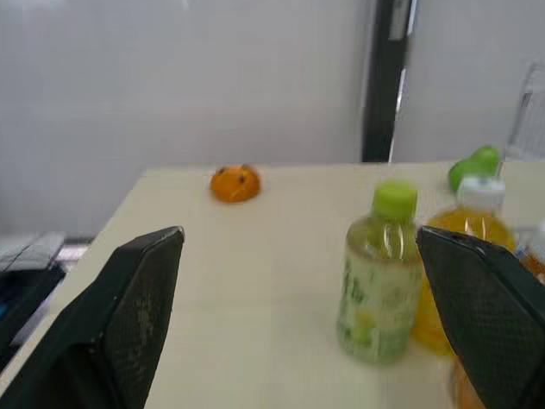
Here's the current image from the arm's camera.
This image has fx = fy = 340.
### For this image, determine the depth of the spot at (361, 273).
Approx. 24.6 centimetres.

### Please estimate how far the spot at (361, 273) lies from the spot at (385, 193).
Approx. 6.0 centimetres.

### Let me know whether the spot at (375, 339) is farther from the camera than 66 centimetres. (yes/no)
No.

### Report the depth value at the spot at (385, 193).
Approx. 23.2 centimetres.

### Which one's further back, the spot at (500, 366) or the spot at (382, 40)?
The spot at (382, 40).

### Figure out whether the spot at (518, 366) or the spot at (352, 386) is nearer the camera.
The spot at (518, 366).

